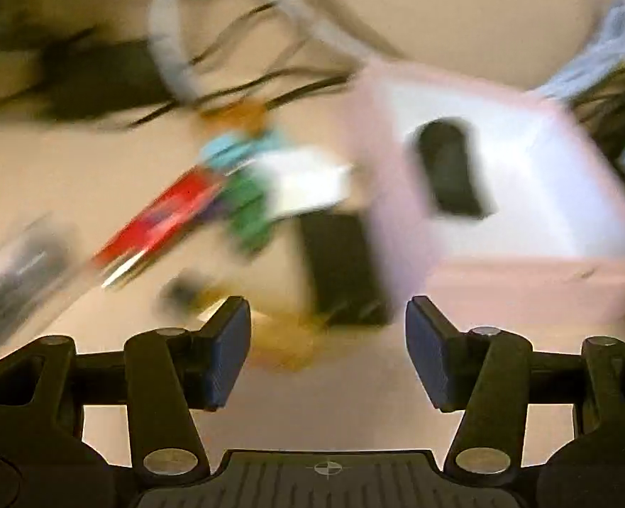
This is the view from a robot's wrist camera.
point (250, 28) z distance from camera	16.0 inches.
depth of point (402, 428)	10.7 inches.
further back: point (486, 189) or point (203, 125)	Point (486, 189).
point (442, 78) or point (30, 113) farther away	Point (442, 78).
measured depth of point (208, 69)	16.8 inches.
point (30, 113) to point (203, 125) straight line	5.2 inches.
